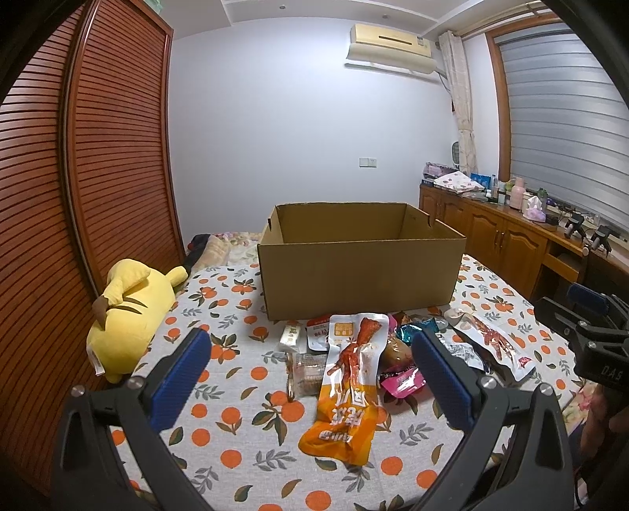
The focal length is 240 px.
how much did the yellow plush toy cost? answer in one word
unknown
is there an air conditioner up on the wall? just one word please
yes
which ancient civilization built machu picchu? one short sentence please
the inca built machu picchu.
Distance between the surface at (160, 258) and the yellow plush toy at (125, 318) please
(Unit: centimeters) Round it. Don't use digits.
seventy-one centimetres
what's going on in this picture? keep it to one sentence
a gripper is reaching toward a pile of packaged snacks in front of an open cardboard box, on a surface covered with orange fruit and leaf patterned fabric in a bedroom-like room.
